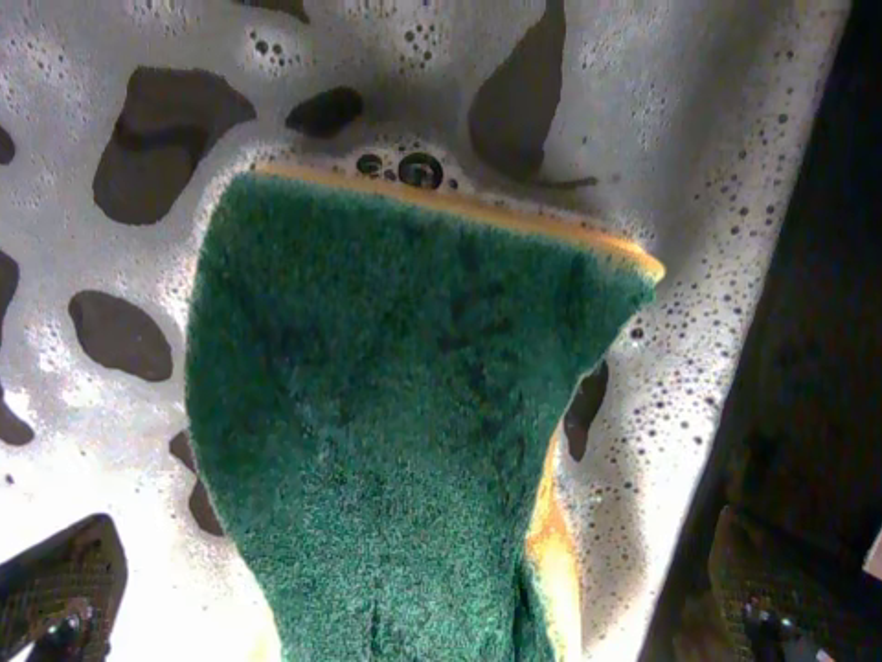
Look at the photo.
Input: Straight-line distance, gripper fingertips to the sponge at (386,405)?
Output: approx 2.5 centimeters
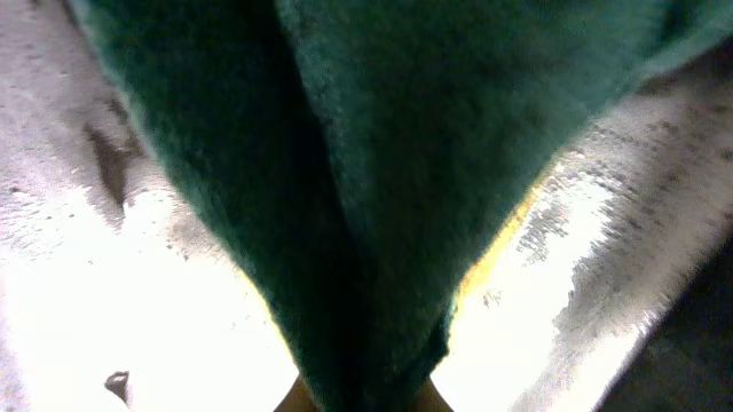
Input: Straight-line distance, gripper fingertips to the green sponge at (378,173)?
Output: approx 4.6 centimeters
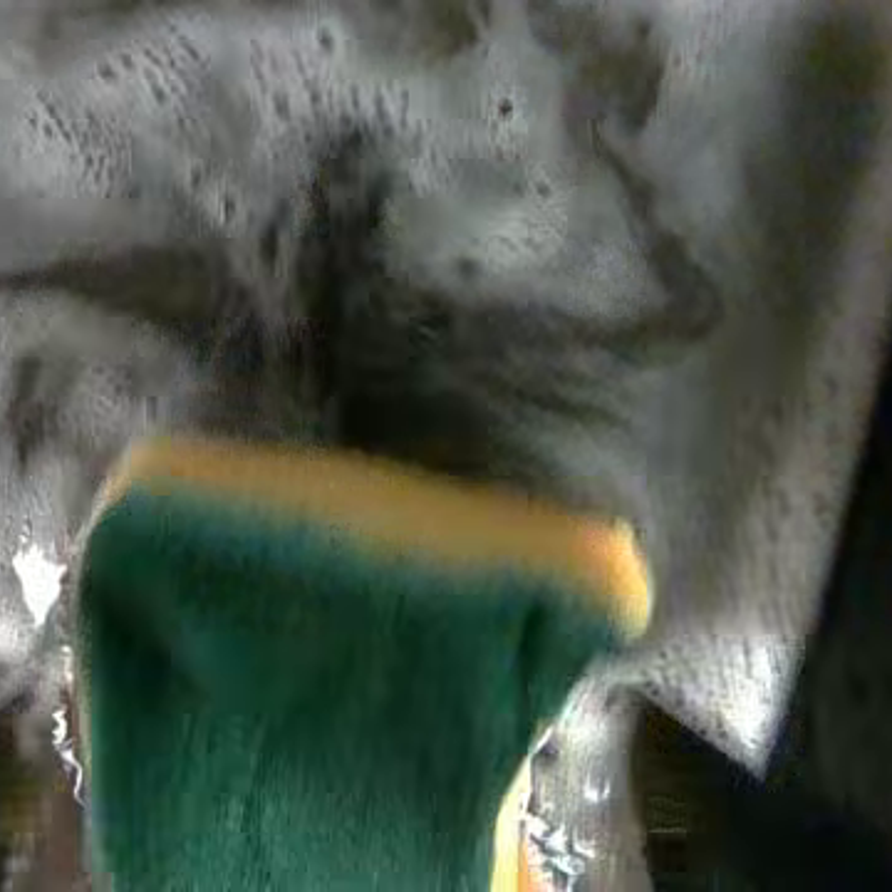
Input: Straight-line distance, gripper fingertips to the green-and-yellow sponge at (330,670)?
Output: approx 1.9 centimeters
